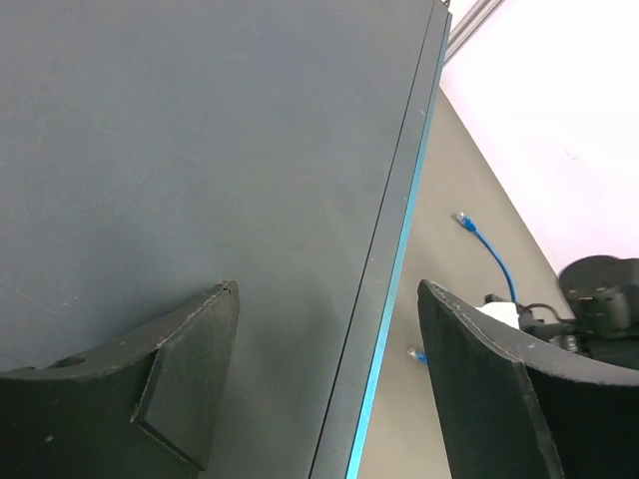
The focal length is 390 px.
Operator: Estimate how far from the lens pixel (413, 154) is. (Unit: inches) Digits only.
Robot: 9.2
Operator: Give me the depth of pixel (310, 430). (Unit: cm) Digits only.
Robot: 15.0
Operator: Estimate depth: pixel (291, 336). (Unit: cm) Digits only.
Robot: 16.0
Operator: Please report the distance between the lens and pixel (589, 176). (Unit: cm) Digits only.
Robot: 71.4
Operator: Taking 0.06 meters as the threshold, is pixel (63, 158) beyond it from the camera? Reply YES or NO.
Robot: YES
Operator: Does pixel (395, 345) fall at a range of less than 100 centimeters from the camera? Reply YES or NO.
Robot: YES
